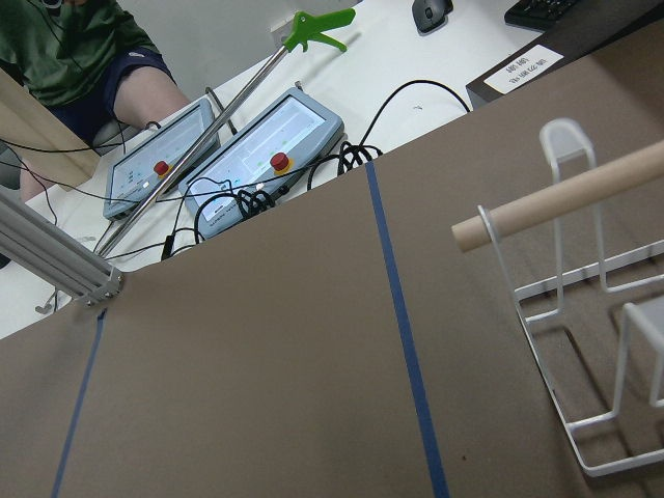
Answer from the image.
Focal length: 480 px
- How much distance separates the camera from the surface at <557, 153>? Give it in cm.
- It's about 23.5 cm away.
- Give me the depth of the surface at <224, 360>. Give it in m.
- It's 0.483 m away.
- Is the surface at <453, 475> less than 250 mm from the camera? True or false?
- False
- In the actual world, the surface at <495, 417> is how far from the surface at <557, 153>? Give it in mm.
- Roughly 186 mm.
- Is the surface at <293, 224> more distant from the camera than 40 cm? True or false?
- True
